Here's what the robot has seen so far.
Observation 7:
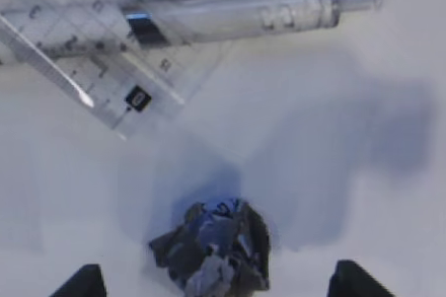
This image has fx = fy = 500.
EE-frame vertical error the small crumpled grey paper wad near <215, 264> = up 3 mm
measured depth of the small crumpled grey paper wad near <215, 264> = 121 mm
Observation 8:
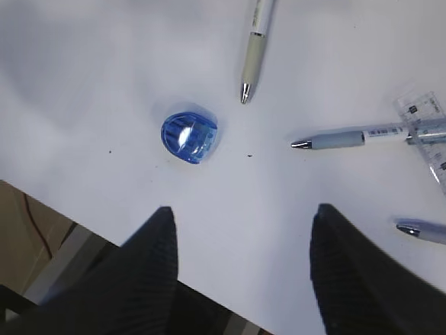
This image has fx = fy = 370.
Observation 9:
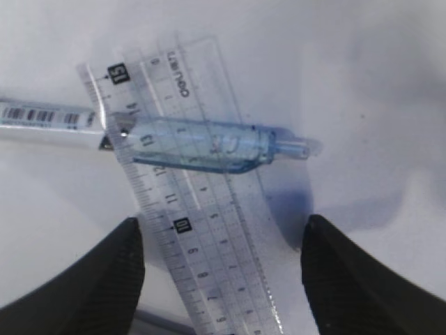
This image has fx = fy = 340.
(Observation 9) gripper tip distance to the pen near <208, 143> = 34 mm
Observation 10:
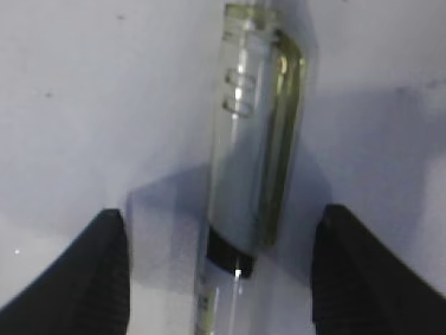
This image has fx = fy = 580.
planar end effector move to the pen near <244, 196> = right 5 mm / up 11 mm
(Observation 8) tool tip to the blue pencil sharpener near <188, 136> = 178 mm
